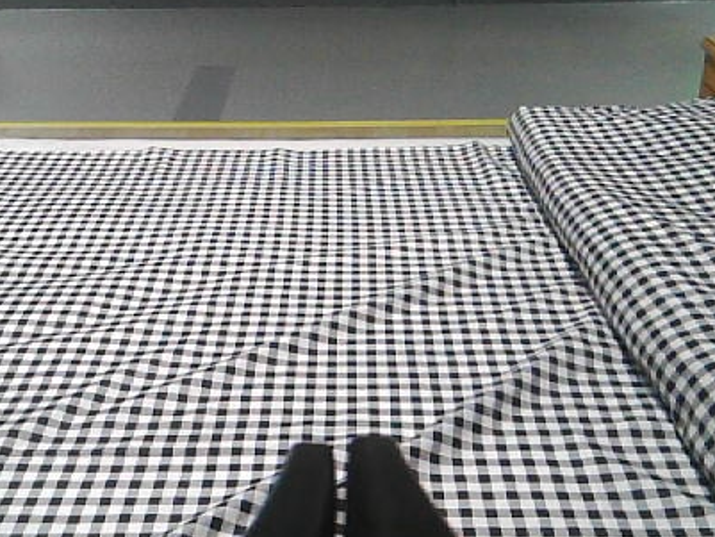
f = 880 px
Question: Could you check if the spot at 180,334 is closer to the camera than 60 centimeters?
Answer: no

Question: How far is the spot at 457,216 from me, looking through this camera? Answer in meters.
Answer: Its depth is about 1.219 meters.

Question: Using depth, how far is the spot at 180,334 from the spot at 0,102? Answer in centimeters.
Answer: 277.2 centimeters or so.

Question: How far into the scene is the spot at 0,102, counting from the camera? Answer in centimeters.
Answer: I'd say 337.4 centimeters.

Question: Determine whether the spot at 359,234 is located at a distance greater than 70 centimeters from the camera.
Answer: yes

